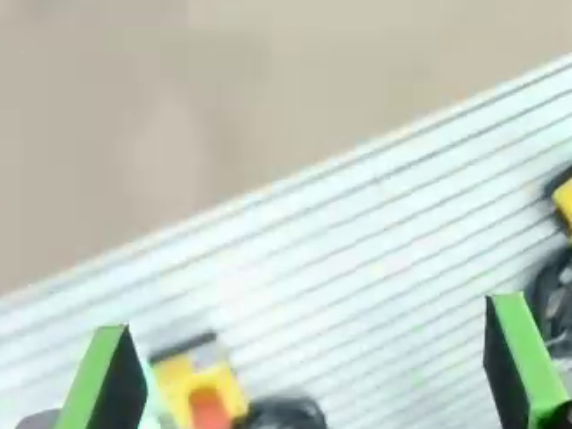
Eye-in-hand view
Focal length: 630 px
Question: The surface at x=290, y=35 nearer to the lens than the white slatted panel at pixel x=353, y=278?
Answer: yes

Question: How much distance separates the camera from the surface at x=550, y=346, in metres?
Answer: 0.782 metres

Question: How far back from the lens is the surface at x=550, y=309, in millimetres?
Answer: 771 millimetres

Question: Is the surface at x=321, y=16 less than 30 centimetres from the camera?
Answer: no

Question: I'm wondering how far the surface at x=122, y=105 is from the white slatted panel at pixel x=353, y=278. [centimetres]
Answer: 36.5 centimetres

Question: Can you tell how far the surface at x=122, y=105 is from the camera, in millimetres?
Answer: 398 millimetres

